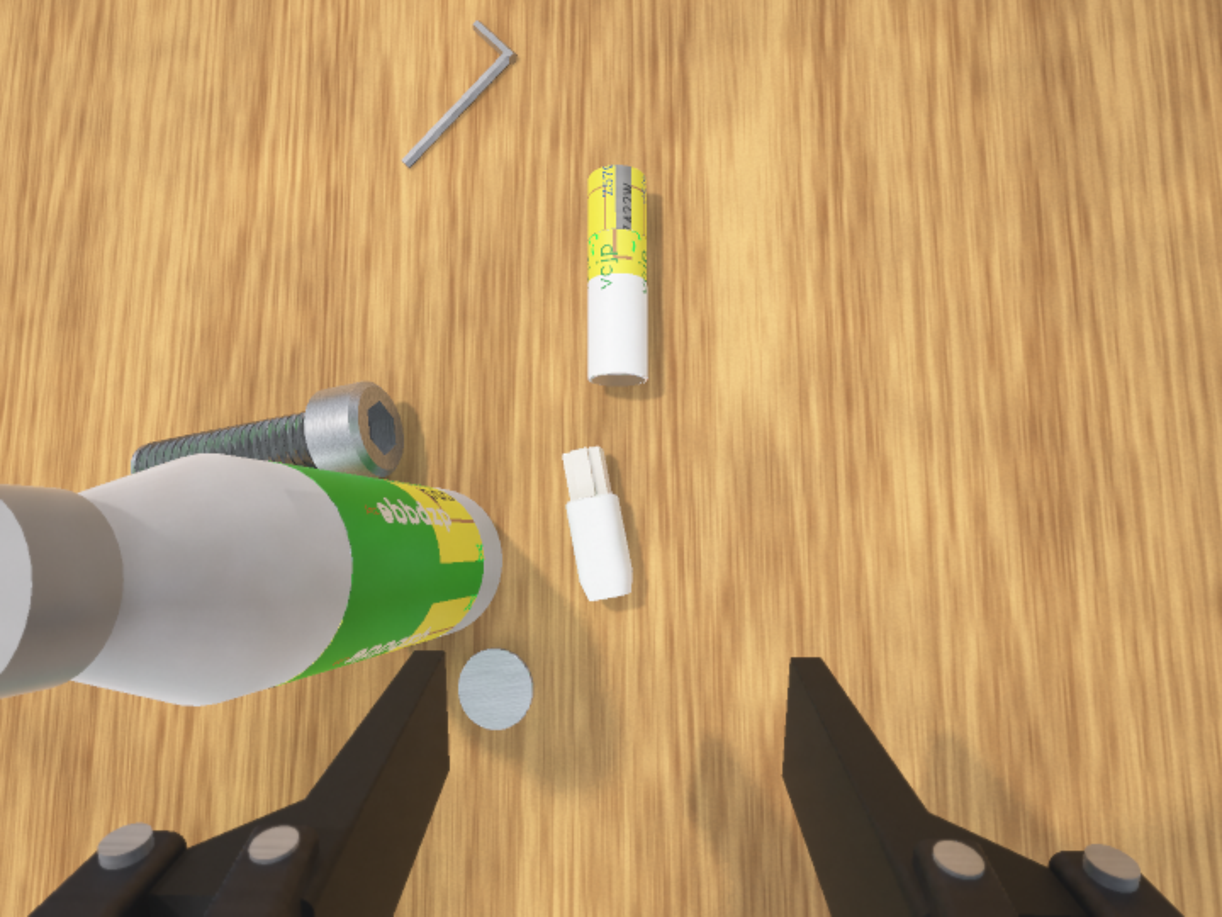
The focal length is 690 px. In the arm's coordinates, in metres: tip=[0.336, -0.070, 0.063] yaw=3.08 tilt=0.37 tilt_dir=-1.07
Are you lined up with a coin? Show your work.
Coin: at (496, 688)
Going straight down, the gripper lands at: (679, 639)
Error right in the picture ~ -0.057 m
Error up in the picture ~ -0.018 m
Picture right, in the arm's axes = (cos(yaw), sin(yaw)) = (cos(3.08), sin(3.08)) = (-0.998, 0.062)
Picture up, in the arm's axes = (-sin(yaw), cos(yaw)) = (-0.062, -0.998)
Move = error right * picture right + error up * picture up = -0.057 * (-0.998, 0.062) + (-0.018) * (-0.062, -0.998) = (0.058, 0.014) m
New position = tip + move = (0.336, -0.070) + (0.058, 0.014) = (0.394, -0.056) m
Length of the move = sqrt(0.058**2 + 0.014**2) = 0.060 m
Lined up (within 0.02 m)? 0.060 >= 0.02, so no
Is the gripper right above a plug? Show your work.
Plug: at (596, 527)
Going straight down, the gripper lands at: (679, 639)
Error right in the picture ~ -0.023 m
Error up in the picture ~ 0.034 m
Picture right, in the arm's axes = (cos(yaw), sin(yaw)) = (cos(3.08), sin(3.08)) = (-0.998, 0.062)
Picture up, in the arm's axes = (-sin(yaw), cos(yaw)) = (-0.062, -0.998)
Move = error right * picture right + error up * picture up = -0.023 * (-0.998, 0.062) + 0.034 * (-0.062, -0.998) = (0.021, -0.035) m
New position = tip + move = (0.336, -0.070) + (0.021, -0.035) = (0.357, -0.105) m
Length of the move = sqrt(0.021**2 + (-0.035)**2) = 0.041 m
Lined up (within 0.02 m)? 0.041 >= 0.02, so no
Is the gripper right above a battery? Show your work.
Battery: at (618, 277)
Going straight down, the gripper lands at: (679, 639)
Error right in the picture ~ -0.017 m
Error up in the picture ~ 0.107 m
Picture right, in the arm's axes = (cos(yaw), sin(yaw)) = (cos(3.08), sin(3.08)) = (-0.998, 0.062)
Picture up, in the arm's axes = (-sin(yaw), cos(yaw)) = (-0.062, -0.998)
Move = error right * picture right + error up * picture up = -0.017 * (-0.998, 0.062) + 0.107 * (-0.062, -0.998) = (0.010, -0.108) m
New position = tip + move = (0.336, -0.070) + (0.010, -0.108) = (0.346, -0.178) m
Length of the move = sqrt(0.010**2 + (-0.108)**2) = 0.108 m
Lined up (within 0.02 m)? 0.108 >= 0.02, so no
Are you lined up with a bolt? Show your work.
Bolt: at (296, 444)
Going straight down, the gripper lands at: (679, 639)
Error right in the picture ~ -0.118 m
Error up in the picture ~ 0.058 m
Picture right, in the arm's axes = (cos(yaw), sin(yaw)) = (cos(3.08), sin(3.08)) = (-0.998, 0.062)
Picture up, in the arm's axes = (-sin(yaw), cos(yaw)) = (-0.062, -0.998)
Move = error right * picture right + error up * picture up = -0.118 * (-0.998, 0.062) + 0.058 * (-0.062, -0.998) = (0.114, -0.065) m
New position = tip + move = (0.336, -0.070) + (0.114, -0.065) = (0.450, -0.135) m
Length of the move = sqrt(0.114**2 + (-0.065)**2) = 0.131 m
Lined up (within 0.02 m)? 0.131 >= 0.02, so no
